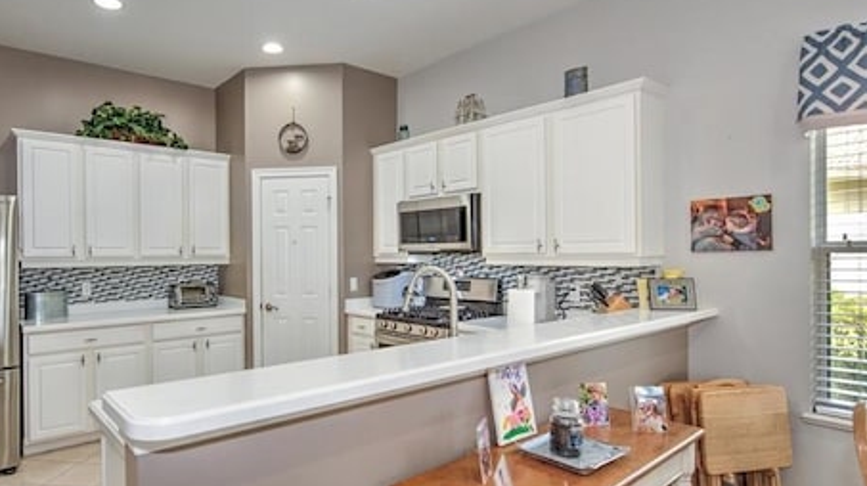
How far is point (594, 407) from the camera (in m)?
1.878
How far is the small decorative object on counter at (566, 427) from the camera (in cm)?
158.5
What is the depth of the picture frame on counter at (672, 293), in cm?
273.6
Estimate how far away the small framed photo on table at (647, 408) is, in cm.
183.4
